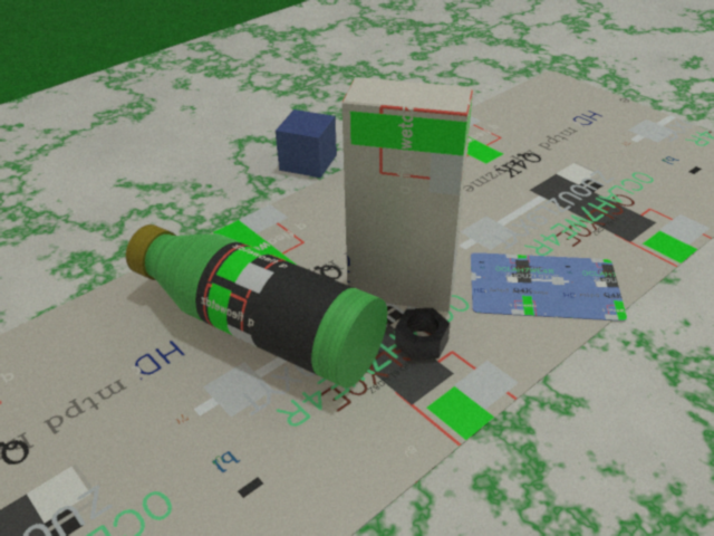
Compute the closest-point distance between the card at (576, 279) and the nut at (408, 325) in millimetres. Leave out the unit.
27
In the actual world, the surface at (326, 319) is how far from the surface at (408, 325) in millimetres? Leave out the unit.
64
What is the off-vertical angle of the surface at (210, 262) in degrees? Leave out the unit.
67
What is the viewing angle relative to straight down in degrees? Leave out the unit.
50
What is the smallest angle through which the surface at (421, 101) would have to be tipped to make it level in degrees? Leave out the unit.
0
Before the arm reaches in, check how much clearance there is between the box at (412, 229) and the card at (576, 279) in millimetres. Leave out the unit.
10
